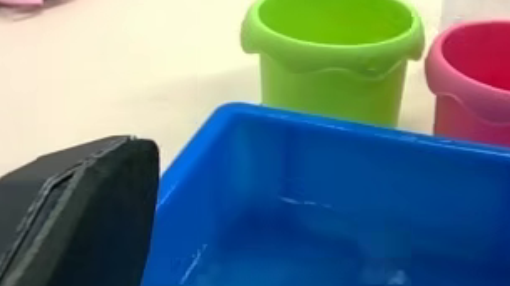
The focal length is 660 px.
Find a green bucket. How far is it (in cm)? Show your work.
Pixel: (326, 47)
Edges: (241, 33), (405, 63)
Apparent size = √((405 - 241)² + (63 - 33)²) = 167 px
Physical size ≈ 10.2 cm
Depth = focal length · physical size / apparent size = 660 · 10.2 / 167 = 40.3 cm
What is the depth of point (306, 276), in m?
0.335
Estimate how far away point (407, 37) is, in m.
0.403
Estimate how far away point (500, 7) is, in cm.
54.2
